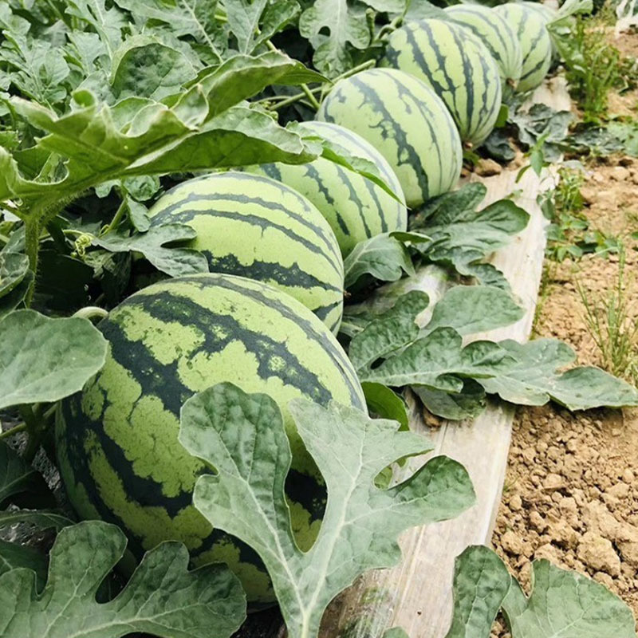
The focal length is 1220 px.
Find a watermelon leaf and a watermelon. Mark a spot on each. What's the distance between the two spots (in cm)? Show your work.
Watermelon leaf: at (440, 363), depth ≈ 119.9 cm
Watermelon: at (156, 388), depth ≈ 91.4 cm
Gap in the image plane ≈ 24.2 cm
Depth gap = 119.9 - 91.4 = 28.5 cm
Total distance = √(gap in the image plane² + depth gap²) = √(24.2² + 28.5²) = 37.4 cm
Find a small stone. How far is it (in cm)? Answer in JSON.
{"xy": [599, 553], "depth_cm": 115.7}
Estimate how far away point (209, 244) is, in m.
1.102
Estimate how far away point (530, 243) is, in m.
1.588
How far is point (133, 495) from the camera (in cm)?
91.0
